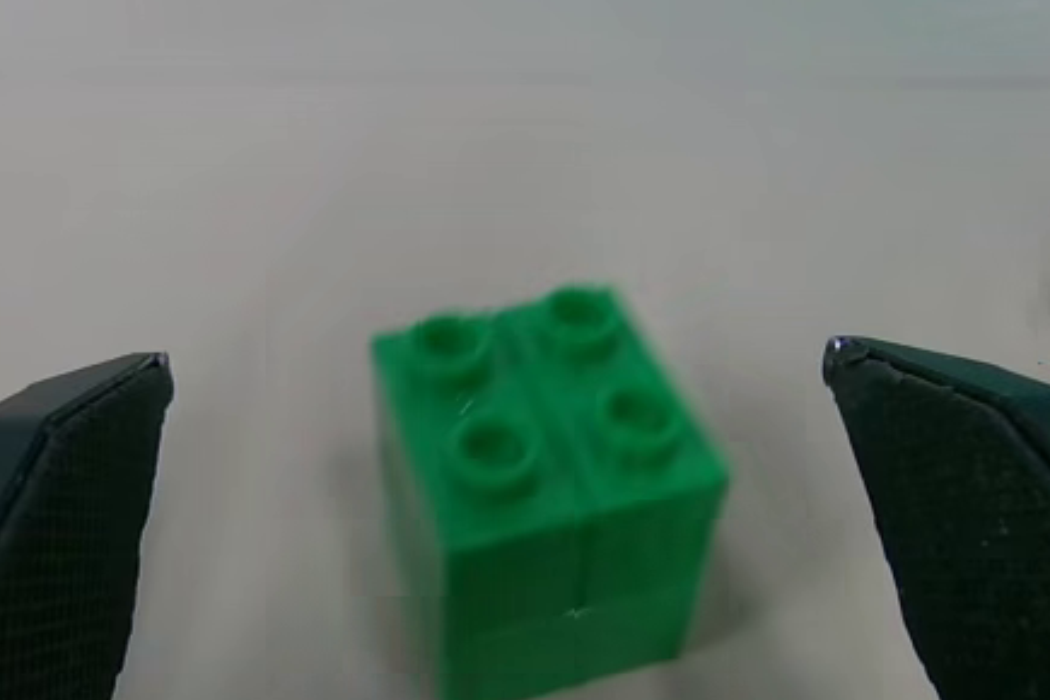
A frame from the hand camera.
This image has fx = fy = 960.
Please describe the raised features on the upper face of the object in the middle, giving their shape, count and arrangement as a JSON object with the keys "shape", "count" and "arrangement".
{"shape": "round studs with hollow centres", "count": 4, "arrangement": "two by two"}

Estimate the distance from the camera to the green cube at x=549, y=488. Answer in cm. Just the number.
10.1

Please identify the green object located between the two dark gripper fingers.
It is a toy building block.

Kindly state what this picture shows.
The picture shows a green toy building block with studs on top, resting on a plain greyish surface between the two dark fingers of a gripper.

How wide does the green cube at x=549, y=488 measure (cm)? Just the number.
3.2

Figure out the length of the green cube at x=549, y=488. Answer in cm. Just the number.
4.8

